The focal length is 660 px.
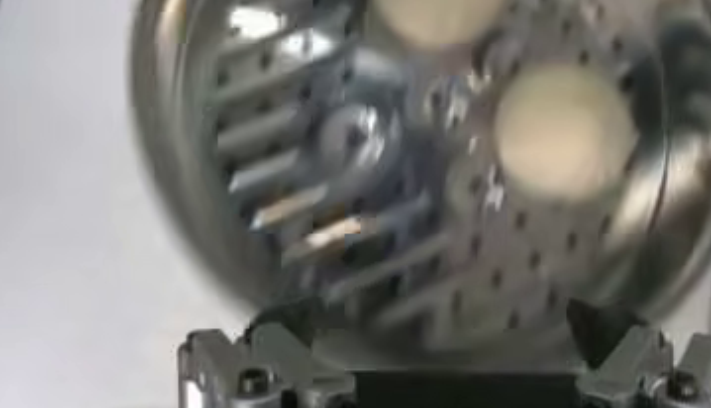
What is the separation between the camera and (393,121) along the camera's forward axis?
36.5cm

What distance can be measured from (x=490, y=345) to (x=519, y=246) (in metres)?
0.057

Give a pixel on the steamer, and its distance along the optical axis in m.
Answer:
(201,28), 0.350 m

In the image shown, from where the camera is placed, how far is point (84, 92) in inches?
19.82

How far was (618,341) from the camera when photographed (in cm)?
18.3

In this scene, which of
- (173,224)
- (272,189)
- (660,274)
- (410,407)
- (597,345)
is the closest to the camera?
(410,407)

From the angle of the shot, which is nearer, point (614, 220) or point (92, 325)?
point (614, 220)

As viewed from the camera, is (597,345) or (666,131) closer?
(597,345)

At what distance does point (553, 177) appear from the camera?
1.128 ft

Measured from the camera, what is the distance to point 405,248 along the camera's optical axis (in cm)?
35.8

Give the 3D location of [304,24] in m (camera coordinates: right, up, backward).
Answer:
(-0.028, 0.100, -0.363)

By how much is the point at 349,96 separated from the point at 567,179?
0.417 feet

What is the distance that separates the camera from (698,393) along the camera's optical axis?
0.150 meters

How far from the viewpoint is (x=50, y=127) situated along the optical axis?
0.498 meters

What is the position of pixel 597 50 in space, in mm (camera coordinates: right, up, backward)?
(143, 90, -371)

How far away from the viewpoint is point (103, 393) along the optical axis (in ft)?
1.565

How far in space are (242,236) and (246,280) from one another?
2.6 cm

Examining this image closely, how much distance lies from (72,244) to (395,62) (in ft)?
0.903
